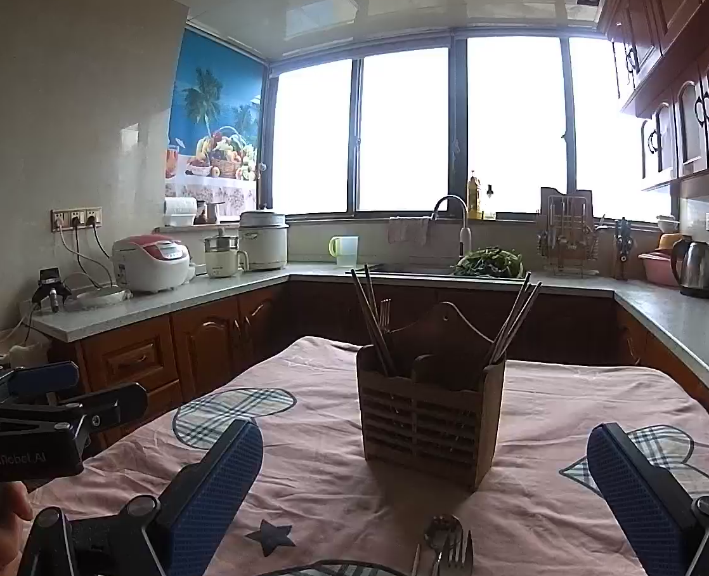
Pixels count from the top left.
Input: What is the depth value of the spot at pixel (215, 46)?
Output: 2.0 meters.
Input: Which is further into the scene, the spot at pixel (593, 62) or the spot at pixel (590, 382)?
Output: The spot at pixel (593, 62).
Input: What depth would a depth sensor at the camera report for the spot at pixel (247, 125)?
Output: 2.5 meters.
